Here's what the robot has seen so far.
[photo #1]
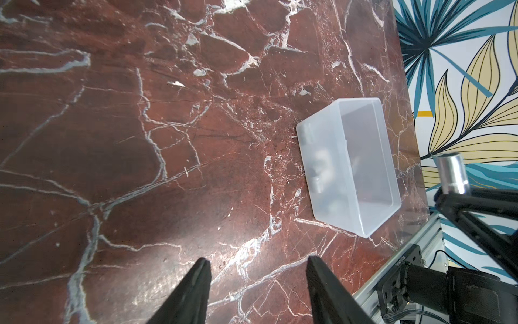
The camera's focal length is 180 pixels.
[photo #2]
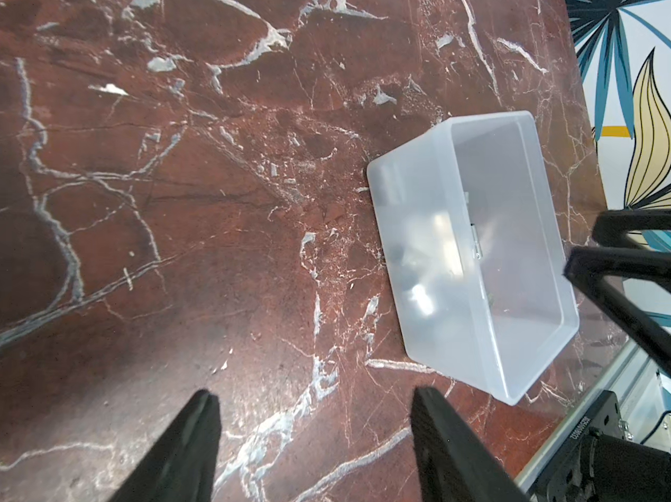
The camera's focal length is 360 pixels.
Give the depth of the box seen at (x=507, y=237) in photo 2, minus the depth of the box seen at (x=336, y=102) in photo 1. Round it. 8 centimetres
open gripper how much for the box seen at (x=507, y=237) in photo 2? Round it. 12 centimetres
